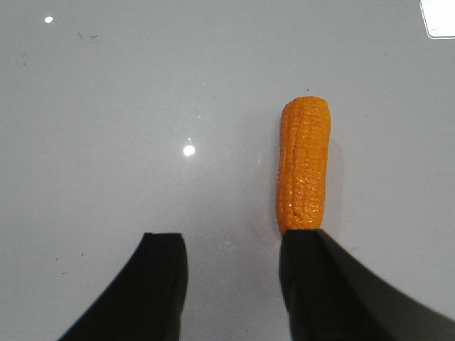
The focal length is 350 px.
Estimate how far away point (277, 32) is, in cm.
41.1
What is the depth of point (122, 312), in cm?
7.9
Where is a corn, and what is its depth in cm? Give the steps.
Position in the image: (306, 117)
Opposite edges: (279, 164), (325, 167)
Size in the image = sqrt((325 - 279)^2 + (167 - 164)^2) = 46 px
Real size ≈ 3.7 cm
Distance from the camera = focal length * real size / size in the image = 350 * 3.7 / 46 = 28.2 cm
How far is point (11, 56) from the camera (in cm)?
44.9
